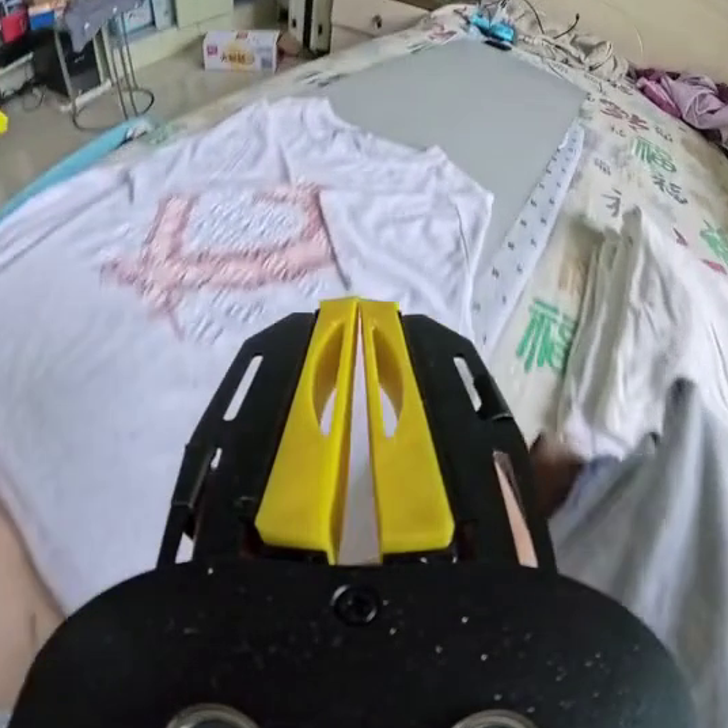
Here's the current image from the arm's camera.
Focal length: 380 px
Seen from the camera, the spot at x=420, y=121 lies at a depth of 63.2 centimetres.
The spot at x=165, y=33 lies at roughly 152.2 centimetres from the camera.
Along the optical axis, the spot at x=235, y=38 lies beyond the spot at x=633, y=158 by 70.5 centimetres.
The spot at x=50, y=285 is at a depth of 33.9 centimetres.
For the spot at x=266, y=457 versus the spot at x=466, y=306, closer to the camera is the spot at x=266, y=457.
